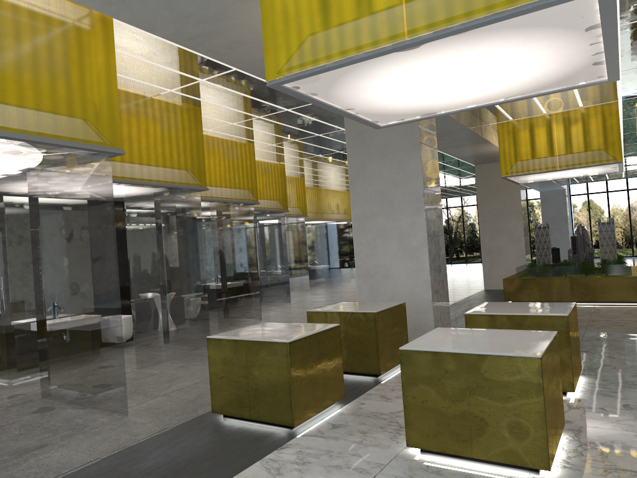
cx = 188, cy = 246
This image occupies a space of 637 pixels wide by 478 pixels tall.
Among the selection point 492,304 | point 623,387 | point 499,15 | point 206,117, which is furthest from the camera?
point 206,117

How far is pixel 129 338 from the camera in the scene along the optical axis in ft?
48.8

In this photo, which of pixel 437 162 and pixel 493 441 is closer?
pixel 493 441

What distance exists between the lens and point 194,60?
9837mm

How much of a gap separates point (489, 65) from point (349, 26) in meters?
1.75

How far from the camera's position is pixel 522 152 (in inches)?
661

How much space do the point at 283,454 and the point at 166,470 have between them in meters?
1.32

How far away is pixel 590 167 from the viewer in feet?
51.7

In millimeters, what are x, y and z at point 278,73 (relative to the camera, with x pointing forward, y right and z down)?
(5846, 986, -1915)

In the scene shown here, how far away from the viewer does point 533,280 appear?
669 inches

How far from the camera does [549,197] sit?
1569 inches

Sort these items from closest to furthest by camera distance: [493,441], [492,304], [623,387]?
[493,441]
[623,387]
[492,304]

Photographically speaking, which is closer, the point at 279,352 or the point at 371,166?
the point at 279,352

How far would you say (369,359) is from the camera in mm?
8956

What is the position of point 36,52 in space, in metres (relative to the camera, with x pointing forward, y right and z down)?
(6.83, -1.96, -2.50)

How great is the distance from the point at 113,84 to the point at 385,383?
637 centimetres

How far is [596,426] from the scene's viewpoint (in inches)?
243

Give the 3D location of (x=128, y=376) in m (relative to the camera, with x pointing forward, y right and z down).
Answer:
(10.40, -1.21, 2.54)

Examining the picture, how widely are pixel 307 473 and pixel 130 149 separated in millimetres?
7555

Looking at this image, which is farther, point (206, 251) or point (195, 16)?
point (206, 251)

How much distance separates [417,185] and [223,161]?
21.2 feet

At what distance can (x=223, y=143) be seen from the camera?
16.4 metres

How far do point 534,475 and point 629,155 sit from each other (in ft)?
98.0
